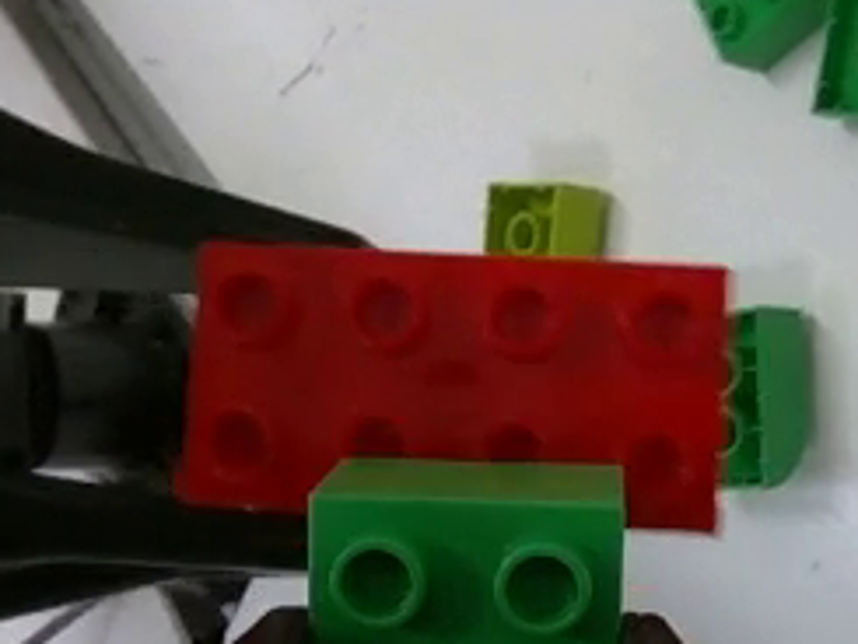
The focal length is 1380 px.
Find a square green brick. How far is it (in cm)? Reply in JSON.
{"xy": [541, 218], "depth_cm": 41.5}
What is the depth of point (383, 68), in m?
0.498
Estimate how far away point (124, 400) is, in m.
0.559
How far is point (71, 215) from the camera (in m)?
0.169
